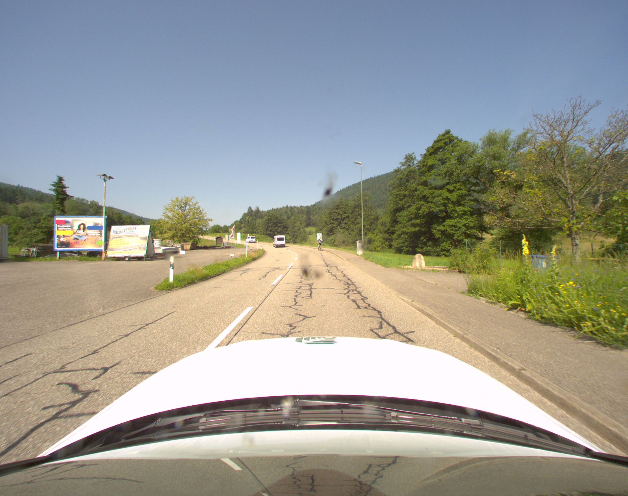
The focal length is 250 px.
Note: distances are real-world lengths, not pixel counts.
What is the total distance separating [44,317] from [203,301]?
330cm

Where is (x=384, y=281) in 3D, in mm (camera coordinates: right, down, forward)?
(2367, 1113, 8529)

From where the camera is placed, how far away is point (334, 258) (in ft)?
66.6

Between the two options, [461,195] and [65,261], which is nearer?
[65,261]

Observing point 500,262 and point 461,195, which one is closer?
point 500,262

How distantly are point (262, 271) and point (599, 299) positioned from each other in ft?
41.1

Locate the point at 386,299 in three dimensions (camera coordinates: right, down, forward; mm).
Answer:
(1744, 1226, 6133)

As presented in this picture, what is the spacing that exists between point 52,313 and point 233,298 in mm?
4181

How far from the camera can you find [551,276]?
5028mm

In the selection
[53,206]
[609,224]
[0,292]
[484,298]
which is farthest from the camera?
[53,206]

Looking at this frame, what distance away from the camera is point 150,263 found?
18270 millimetres

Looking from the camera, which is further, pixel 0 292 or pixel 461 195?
pixel 461 195

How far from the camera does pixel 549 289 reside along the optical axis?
15.0 feet

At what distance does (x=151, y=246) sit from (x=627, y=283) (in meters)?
25.3

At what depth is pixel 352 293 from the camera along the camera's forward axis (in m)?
7.09

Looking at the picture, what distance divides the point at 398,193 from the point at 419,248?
1594cm

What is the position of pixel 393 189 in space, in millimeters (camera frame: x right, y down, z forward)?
(17814, -12946, 56216)

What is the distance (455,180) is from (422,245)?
11.5 metres

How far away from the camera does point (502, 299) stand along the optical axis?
5.64 metres

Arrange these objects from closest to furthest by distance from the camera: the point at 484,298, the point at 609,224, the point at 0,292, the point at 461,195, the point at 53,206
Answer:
the point at 484,298 < the point at 609,224 < the point at 0,292 < the point at 53,206 < the point at 461,195

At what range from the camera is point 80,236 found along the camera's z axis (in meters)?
20.5

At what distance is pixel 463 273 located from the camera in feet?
21.5

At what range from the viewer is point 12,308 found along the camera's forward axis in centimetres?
640
